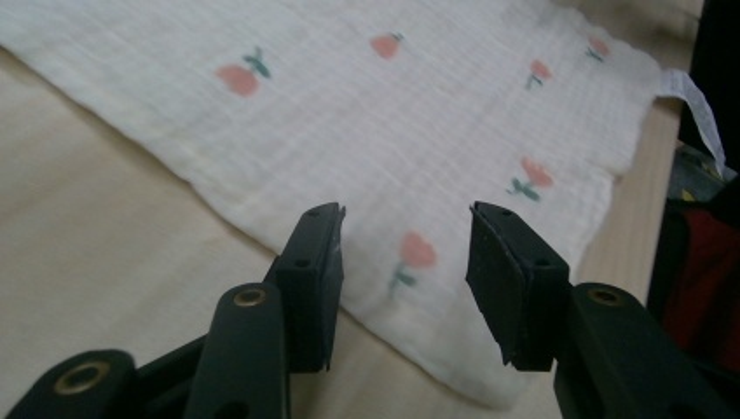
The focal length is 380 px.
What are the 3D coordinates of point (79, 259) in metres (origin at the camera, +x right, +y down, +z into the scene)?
(-0.087, 0.015, 0.112)

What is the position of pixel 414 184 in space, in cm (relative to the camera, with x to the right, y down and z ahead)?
(1.9, -1.1, 15.9)

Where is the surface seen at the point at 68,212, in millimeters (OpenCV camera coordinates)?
(-94, 1, 118)

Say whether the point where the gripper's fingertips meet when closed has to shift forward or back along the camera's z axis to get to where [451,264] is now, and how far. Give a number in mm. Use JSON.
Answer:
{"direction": "forward", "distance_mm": 31}

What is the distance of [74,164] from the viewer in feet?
0.411

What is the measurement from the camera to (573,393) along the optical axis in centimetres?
6.6

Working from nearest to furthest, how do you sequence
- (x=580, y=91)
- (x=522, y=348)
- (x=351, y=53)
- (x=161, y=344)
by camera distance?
(x=522, y=348) < (x=161, y=344) < (x=351, y=53) < (x=580, y=91)

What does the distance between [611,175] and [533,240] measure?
5.95 inches

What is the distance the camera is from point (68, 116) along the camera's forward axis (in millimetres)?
133

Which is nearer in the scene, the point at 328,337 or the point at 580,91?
the point at 328,337

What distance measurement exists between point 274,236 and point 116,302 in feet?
0.163

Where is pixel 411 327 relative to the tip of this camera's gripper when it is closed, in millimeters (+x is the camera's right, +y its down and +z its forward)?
(4, 32, 14)

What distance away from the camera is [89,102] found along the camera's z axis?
0.138 meters

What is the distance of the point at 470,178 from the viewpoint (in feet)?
0.556

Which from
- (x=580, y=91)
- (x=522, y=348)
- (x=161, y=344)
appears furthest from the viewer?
(x=580, y=91)

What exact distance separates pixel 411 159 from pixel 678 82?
240mm

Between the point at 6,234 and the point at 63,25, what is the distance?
9.3 cm

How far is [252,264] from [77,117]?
83mm

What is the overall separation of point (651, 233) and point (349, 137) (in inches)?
6.08

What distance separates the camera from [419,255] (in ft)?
0.468

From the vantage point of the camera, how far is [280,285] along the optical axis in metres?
0.071

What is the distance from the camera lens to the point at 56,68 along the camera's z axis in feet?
0.462

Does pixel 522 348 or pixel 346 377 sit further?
pixel 346 377

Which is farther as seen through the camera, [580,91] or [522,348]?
[580,91]

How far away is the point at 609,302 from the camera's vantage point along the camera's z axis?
66mm

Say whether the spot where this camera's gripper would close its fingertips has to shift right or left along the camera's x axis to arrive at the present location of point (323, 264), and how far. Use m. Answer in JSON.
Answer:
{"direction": "left", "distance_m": 0.019}

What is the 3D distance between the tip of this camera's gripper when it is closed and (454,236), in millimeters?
45
